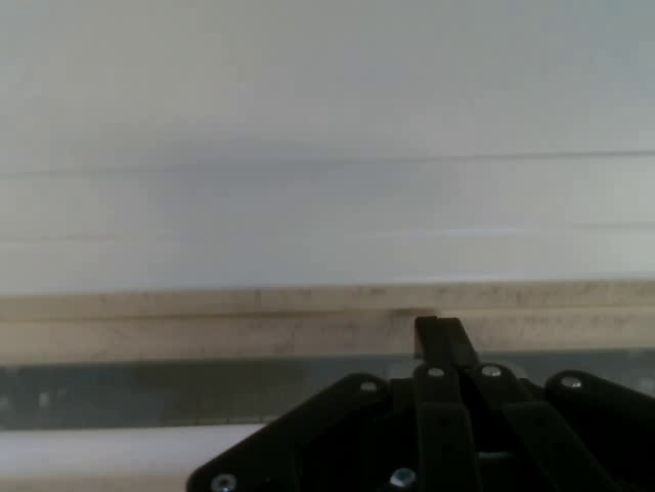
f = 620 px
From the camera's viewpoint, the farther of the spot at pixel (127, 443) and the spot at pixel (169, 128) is the spot at pixel (169, 128).
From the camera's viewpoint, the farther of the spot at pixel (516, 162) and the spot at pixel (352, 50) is the spot at pixel (352, 50).
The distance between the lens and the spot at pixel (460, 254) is 22.1 centimetres.
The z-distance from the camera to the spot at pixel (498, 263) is 21.9 centimetres.
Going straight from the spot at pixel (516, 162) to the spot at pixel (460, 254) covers 5.1 centimetres.
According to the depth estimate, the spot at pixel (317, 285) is 22.2 centimetres from the camera.
